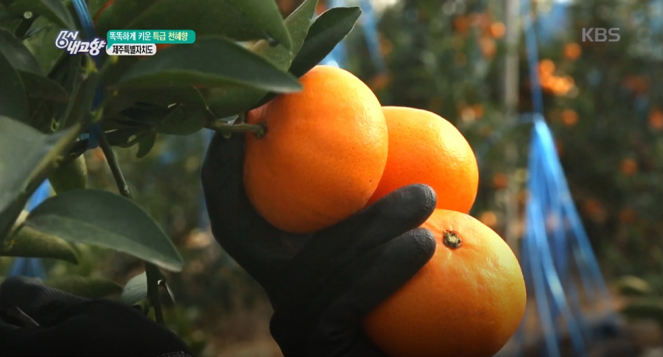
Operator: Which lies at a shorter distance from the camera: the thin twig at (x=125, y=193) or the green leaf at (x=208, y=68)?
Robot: the green leaf
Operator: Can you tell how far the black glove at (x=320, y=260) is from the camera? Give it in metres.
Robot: 0.606 metres
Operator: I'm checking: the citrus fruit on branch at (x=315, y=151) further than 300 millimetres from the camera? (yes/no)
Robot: yes
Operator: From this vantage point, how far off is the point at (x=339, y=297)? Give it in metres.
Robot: 0.597 metres
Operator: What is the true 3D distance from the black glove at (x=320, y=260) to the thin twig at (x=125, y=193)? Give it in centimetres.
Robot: 11.7 centimetres
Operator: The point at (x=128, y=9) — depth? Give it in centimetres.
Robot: 52.5 centimetres
